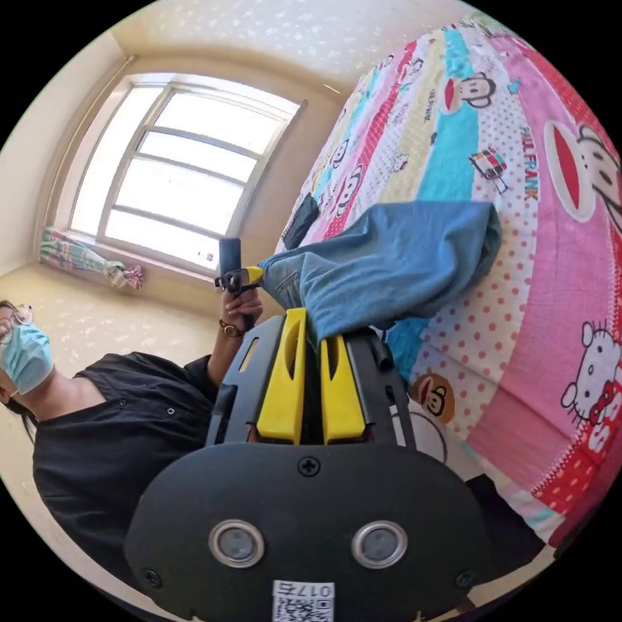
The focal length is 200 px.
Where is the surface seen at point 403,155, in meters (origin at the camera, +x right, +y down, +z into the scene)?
(0.206, -0.342, 0.325)

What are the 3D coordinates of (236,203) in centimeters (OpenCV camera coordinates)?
(-60.9, -88.7, 140.9)

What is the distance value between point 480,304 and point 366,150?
587 millimetres

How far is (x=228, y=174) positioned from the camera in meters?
1.297

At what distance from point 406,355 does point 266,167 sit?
1577mm

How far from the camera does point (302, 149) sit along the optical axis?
4.008 ft

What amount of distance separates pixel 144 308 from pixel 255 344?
1594mm

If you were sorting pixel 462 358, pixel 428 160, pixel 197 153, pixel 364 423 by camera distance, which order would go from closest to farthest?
pixel 364 423
pixel 462 358
pixel 428 160
pixel 197 153

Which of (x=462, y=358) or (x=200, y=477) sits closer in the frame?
(x=200, y=477)

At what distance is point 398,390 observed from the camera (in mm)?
70

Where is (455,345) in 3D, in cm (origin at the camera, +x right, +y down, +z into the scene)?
(15.4, 3.6, 17.4)

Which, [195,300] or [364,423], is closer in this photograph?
[364,423]

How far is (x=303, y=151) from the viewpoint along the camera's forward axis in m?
1.232

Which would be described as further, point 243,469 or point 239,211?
point 239,211

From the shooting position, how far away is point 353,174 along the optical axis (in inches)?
20.53

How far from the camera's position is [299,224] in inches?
30.69

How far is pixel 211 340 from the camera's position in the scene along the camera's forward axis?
126.3 centimetres

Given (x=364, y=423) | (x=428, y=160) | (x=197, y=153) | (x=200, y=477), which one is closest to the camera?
(x=200, y=477)

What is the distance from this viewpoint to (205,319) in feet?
4.778

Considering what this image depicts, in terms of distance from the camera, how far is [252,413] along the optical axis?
0.062 metres

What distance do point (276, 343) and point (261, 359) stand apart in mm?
13

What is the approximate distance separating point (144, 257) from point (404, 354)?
73.53 inches

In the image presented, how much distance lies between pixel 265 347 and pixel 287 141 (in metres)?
1.719
